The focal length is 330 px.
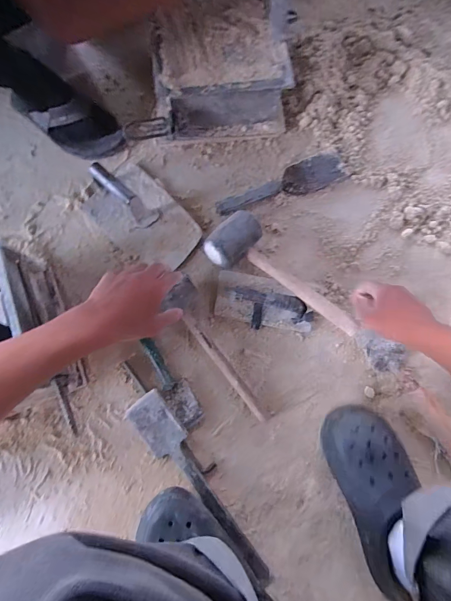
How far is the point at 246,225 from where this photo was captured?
56.5 centimetres

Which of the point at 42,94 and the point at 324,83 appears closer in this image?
the point at 42,94

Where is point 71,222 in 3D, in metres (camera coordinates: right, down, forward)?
(-0.305, -0.155, 0.659)

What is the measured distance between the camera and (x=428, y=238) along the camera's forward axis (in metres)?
0.644

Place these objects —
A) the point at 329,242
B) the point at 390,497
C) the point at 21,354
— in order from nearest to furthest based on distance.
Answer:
the point at 21,354 → the point at 390,497 → the point at 329,242

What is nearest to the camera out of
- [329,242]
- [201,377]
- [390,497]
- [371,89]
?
[390,497]

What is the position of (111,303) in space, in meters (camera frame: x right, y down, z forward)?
(-0.128, 0.003, 0.375)

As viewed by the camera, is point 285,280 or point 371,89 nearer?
point 285,280

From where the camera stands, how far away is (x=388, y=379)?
596mm

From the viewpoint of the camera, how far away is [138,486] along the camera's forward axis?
52.8 centimetres

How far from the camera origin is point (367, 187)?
67.0cm

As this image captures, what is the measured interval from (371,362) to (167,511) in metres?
0.408

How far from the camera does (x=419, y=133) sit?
2.298 feet

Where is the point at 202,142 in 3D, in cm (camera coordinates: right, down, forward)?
(-4.8, -32.8, 69.2)

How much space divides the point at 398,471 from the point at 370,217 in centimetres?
44.4

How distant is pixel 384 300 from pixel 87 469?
0.524 m

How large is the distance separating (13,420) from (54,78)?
2.093 ft

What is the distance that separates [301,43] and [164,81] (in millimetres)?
368

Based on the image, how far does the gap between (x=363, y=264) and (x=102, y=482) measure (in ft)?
1.948

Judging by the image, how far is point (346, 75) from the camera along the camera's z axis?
0.726 meters

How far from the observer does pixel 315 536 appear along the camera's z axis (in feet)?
1.732

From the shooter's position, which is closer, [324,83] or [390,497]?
[390,497]

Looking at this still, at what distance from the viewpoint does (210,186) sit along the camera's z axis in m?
0.669
